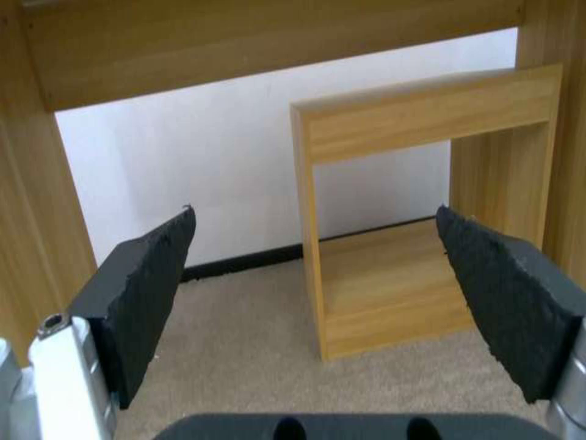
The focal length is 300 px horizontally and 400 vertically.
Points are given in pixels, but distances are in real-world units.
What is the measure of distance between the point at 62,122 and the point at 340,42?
0.98 metres

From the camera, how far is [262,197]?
3.837 feet

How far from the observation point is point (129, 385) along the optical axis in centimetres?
7.5

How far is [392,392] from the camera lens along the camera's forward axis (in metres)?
0.67

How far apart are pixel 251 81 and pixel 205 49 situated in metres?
0.29

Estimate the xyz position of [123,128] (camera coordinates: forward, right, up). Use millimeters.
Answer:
(1068, -620, 240)

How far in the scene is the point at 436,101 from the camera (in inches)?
25.45

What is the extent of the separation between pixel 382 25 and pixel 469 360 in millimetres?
682

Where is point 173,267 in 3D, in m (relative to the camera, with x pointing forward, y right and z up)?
(0.103, -0.042, -0.013)

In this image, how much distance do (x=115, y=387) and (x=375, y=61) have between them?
1.15 m

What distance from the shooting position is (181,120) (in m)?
1.08

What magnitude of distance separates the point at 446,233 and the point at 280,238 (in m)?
1.10

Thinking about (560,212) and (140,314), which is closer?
(140,314)

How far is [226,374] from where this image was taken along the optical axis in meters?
0.79

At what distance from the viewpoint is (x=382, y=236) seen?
1.07 meters

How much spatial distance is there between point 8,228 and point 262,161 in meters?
0.73

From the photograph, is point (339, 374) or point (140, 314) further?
point (339, 374)

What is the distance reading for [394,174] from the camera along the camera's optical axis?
1.18 meters

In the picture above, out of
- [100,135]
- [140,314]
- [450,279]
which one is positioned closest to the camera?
[140,314]

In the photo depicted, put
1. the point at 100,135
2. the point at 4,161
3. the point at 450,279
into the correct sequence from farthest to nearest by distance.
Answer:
the point at 100,135 > the point at 450,279 > the point at 4,161

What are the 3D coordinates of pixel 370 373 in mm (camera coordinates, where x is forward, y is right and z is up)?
(723, 187, -288)

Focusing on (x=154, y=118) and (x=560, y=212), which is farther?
(x=154, y=118)

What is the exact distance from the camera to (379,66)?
1.08 m
